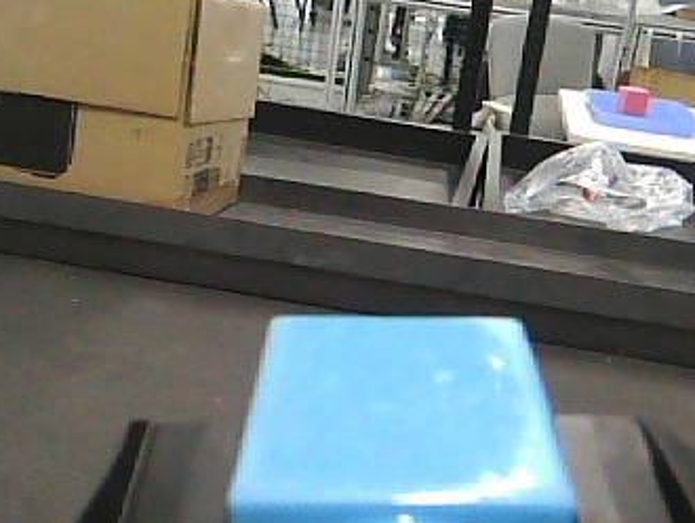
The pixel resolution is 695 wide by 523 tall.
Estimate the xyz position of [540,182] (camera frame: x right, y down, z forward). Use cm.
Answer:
(30.5, -12.5, 164.6)

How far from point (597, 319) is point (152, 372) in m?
0.400

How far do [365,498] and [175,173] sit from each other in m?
0.942

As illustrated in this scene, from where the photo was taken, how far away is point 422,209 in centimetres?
120.1

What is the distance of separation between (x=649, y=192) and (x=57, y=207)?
38.30 inches

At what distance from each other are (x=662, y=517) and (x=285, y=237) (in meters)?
0.887

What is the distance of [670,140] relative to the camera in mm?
2012

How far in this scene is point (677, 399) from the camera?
0.899 meters

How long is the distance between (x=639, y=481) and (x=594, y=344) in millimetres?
891

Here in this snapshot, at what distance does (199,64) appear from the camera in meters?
0.994

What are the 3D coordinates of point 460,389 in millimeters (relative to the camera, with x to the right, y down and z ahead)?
(11, 12, 103)

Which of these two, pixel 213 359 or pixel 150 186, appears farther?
pixel 150 186

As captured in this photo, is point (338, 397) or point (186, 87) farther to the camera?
point (186, 87)

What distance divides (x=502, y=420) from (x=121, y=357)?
0.794 metres

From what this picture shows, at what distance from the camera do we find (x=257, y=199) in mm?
1231

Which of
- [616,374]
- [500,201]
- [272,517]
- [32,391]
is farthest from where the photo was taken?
[500,201]

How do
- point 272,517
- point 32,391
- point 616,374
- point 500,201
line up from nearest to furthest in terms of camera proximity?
point 272,517 → point 32,391 → point 616,374 → point 500,201

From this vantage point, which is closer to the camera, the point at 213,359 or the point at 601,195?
the point at 213,359

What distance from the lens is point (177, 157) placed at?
3.295 ft

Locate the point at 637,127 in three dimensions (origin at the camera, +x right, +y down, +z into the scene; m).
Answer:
(0.585, -0.270, 2.088)

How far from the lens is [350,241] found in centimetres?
96.6

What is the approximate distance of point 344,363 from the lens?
0.353 feet

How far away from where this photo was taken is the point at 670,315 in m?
0.938
